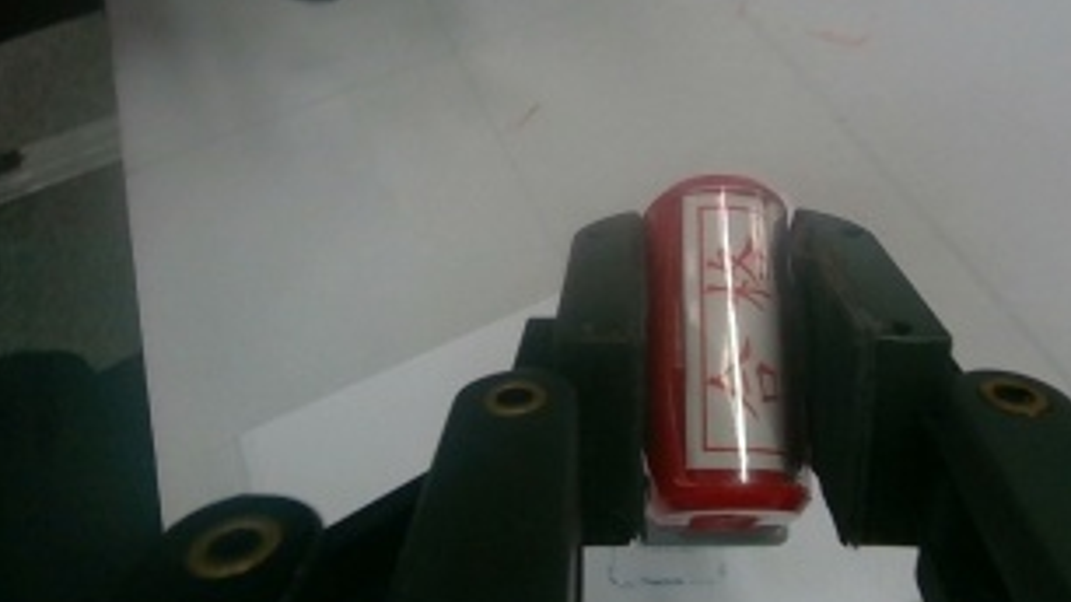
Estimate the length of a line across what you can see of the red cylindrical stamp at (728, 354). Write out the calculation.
Real size ≈ 4.3 cm
Edge pixels: (728, 176), (728, 533)
Size in pixels = 533 - 176 = 357 px
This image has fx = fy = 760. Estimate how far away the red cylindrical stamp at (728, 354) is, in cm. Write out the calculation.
Depth = focal length · real size / size in pixels = 760 · 4.3 / 357 = 9.2 cm
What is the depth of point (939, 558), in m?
0.072
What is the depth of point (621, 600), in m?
0.154
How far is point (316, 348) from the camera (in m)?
0.192
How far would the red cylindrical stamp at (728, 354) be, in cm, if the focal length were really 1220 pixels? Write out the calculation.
Depth = focal length · real size / size in pixels = 1220 · 4.3 / 357 = 14.7 cm
